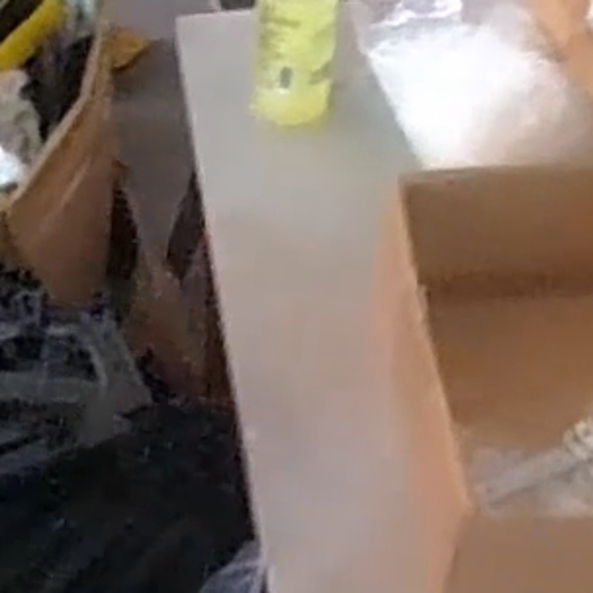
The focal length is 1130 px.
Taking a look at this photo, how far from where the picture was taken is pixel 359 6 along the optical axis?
954mm

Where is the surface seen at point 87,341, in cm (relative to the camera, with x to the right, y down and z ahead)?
(-12.7, 2.7, 67.3)

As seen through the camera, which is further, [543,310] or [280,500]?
[543,310]

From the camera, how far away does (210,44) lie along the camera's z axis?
93.3cm

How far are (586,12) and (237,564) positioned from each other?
45.6 cm

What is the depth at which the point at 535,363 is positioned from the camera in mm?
802

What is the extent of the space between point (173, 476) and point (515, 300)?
28.0 centimetres

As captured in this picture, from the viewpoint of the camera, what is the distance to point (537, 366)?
0.803 metres

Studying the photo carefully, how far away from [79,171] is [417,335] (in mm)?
372

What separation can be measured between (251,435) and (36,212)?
0.260 meters

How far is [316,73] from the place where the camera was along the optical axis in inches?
33.89

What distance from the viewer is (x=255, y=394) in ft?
2.362

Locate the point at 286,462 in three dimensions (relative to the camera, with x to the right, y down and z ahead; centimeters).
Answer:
(-0.7, 9.9, 67.4)

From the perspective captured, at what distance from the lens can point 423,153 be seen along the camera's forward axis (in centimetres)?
86.7

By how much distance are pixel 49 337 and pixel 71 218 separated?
233 millimetres

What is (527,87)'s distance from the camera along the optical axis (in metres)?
0.858

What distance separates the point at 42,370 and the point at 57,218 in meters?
0.247

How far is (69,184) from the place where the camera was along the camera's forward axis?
876mm

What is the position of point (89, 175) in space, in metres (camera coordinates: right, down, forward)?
(-0.170, -0.100, 0.911)
